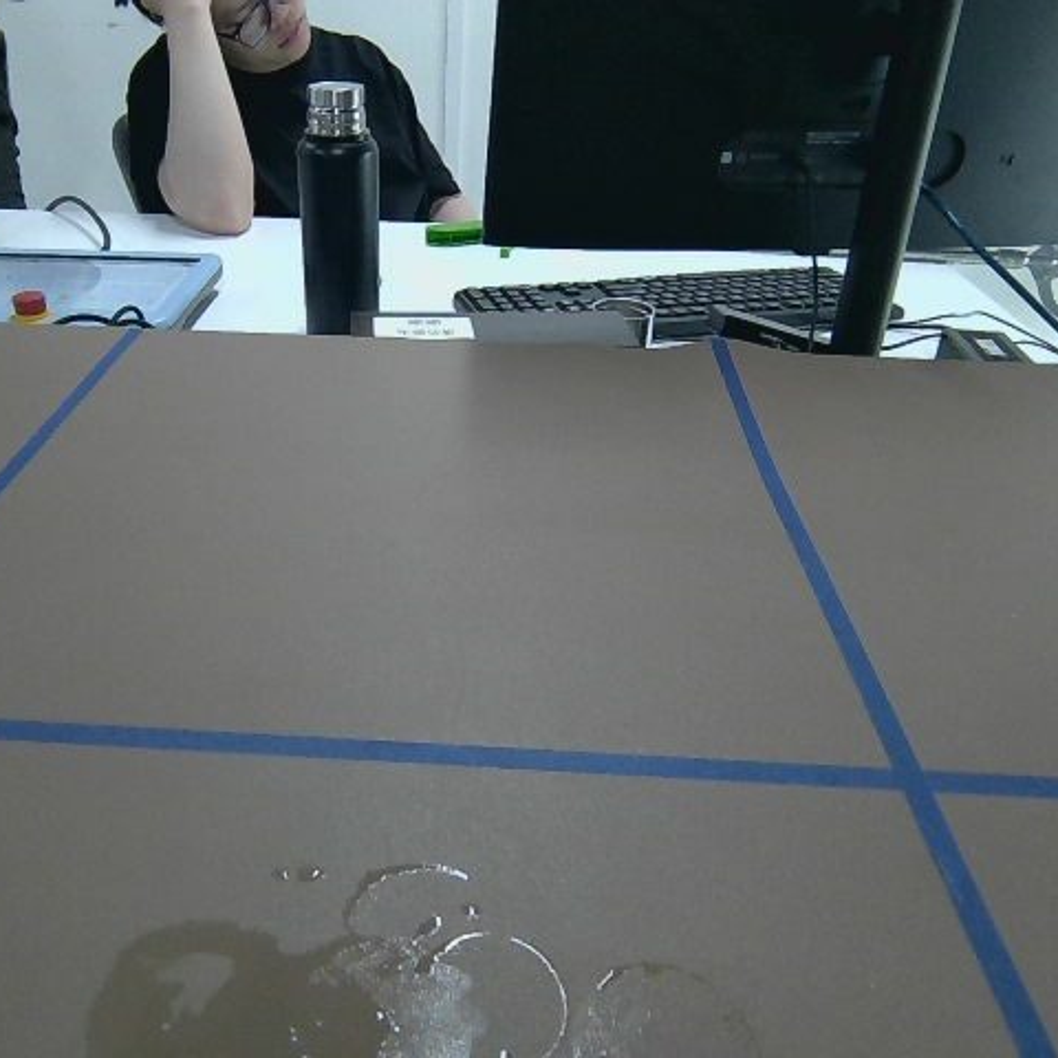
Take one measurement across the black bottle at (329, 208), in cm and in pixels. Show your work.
True span ≈ 6.8 cm
Edge pixels: (300, 208), (378, 208)
Span in the image = 378 - 300 = 78 px
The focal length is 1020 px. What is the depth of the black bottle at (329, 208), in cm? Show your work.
Depth = focal length × true span / span in the image = 1020 × 6.8 / 78 = 88.9 cm
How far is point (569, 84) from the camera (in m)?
0.713
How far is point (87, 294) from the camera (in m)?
0.978
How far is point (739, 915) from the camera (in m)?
0.303
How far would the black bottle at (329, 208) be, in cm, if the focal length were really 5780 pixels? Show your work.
Depth = focal length × true span / span in the image = 5780 × 6.8 / 78 = 503.9 cm
